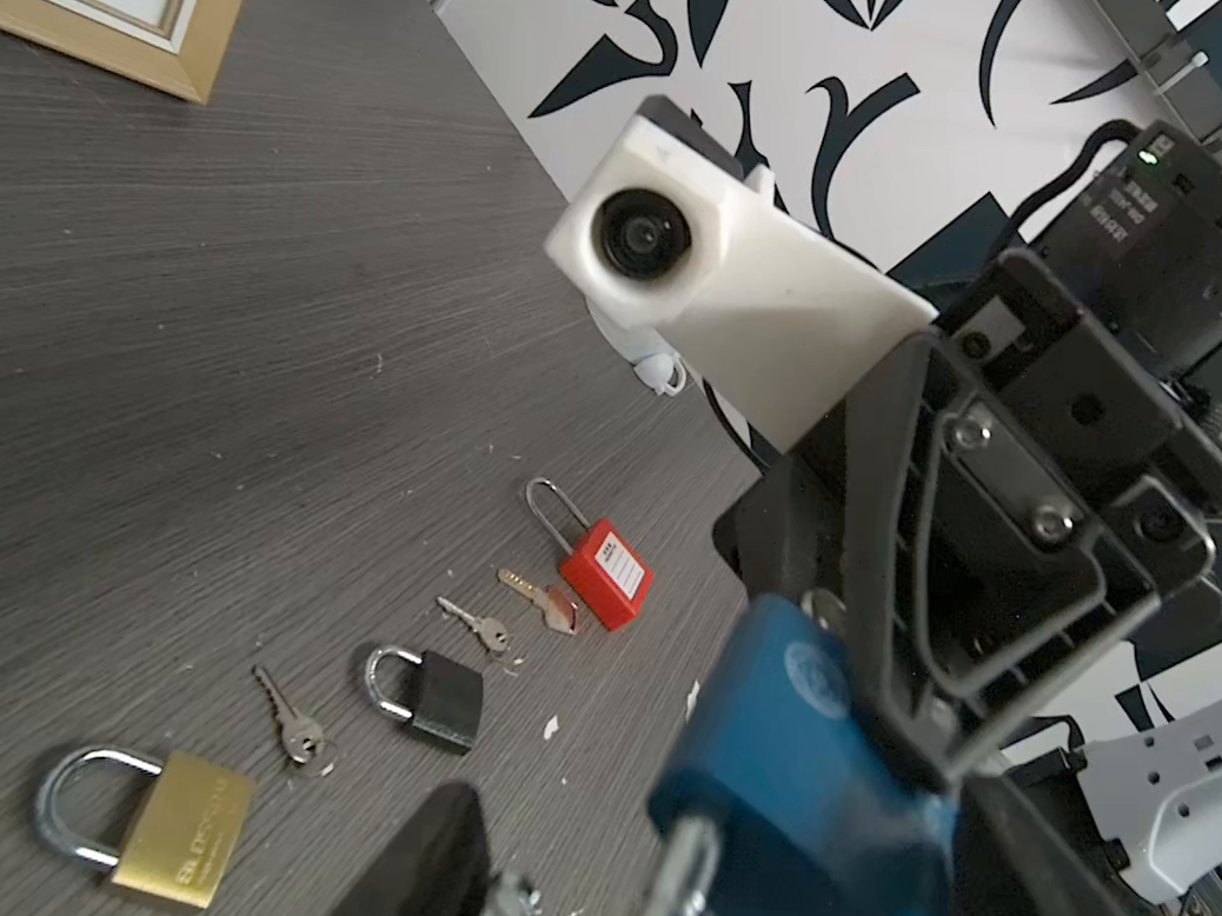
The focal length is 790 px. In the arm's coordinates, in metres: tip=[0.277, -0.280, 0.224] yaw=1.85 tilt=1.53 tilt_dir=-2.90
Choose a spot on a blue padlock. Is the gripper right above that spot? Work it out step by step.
Blue padlock: pixel (791, 803)
Spot straight below the gripper: (707, 836)
Gap right in the picture ≈ -0.004 m
Gap up in the picture ≈ -0.005 m (measured parallel to the ground, though from here the point appears above the landing spot)
Picture right, in the arm's axes = (cos(yaw), sin(yaw)) = (cos(1.85), sin(1.85)) = (-0.276, 0.961)
Picture up, in the arm's axes = (-sin(yaw), cos(yaw)) = (-0.961, -0.276)
Move = gap right · picture right + gap up · picture up = -0.004 · (-0.276, 0.961) + (-0.005) · (-0.961, -0.276) = (0.006, -0.002) m
Goal = tip + move = (0.277, -0.280) + (0.006, -0.002) = (0.283, -0.282) m
Length of the move = √(0.006² + (-0.002)²) = 0.006 m
Lined up (within 0.02 m)? 0.006 < 0.02, so yes
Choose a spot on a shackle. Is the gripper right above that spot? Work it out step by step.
Shackle: pixel (671, 914)
Spot straight below the gripper: (707, 836)
Gap right in the picture ≈ -0.014 m
Gap up in the picture ≈ -0.017 m
Picture right, in the arm's axes = (cos(yaw), sin(yaw)) = (cos(1.85), sin(1.85)) = (-0.276, 0.961)
Picture up, in the arm's axes = (-sin(yaw), cos(yaw)) = (-0.961, -0.276)
Move = gap right · picture right + gap up · picture up = -0.014 · (-0.276, 0.961) + (-0.017) · (-0.961, -0.276) = (0.020, -0.009) m
Goal = tip + move = (0.277, -0.280) + (0.020, -0.009) = (0.297, -0.289) m
Length of the move = √(0.020² + (-0.009)²) = 0.022 m
Lined up (within 0.02 m)? 0.022 ≥ 0.02, so no
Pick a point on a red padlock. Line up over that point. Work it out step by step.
Red padlock: pixel (596, 564)
Spot straight below the gripper: (707, 836)
Gap right in the picture ≈ 0.104 m (measured parallel to the ground, though from here the point appears left of the landing spot)
Gap up in the picture ≈ 0.268 m
Picture right, in the arm's axes = (cos(yaw), sin(yaw)) = (cos(1.85), sin(1.85)) = (-0.276, 0.961)
Picture up, in the arm's axes = (-sin(yaw), cos(yaw)) = (-0.961, -0.276)
Move = gap right · picture right + gap up · picture up = 0.104 · (-0.276, 0.961) + 0.268 · (-0.961, -0.276) = (-0.286, 0.026) m
Goal = tip + move = (0.277, -0.280) + (-0.286, 0.026) = (-0.009, -0.254) m
Length of the move = √((-0.286)² + 0.026²) = 0.287 m
Already lined up (within 0.02 m)? 0.287 ≥ 0.02, so no
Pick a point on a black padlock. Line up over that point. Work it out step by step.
Black padlock: pixel (431, 698)
Spot straight below the gripper: (707, 836)
Gap right in the picture ≈ 0.045 m (measured parallel to the ground, though from here the point appears left of the landing spot)
Gap up in the picture ≈ 0.157 m
Picture right, in the arm's axes = (cos(yaw), sin(yaw)) = (cos(1.85), sin(1.85)) = (-0.276, 0.961)
Picture up, in the arm's axes = (-sin(yaw), cos(yaw)) = (-0.961, -0.276)
Move = gap right · picture right + gap up · picture up = 0.045 · (-0.276, 0.961) + 0.157 · (-0.961, -0.276) = (-0.163, 0.000) m
Goal = tip + move = (0.277, -0.280) + (-0.163, 0.000) = (0.114, -0.280) m
Length of the move = √((-0.163)² + 0.000²) = 0.163 m
Already lined up (within 0.02 m)? 0.163 ≥ 0.02, so no
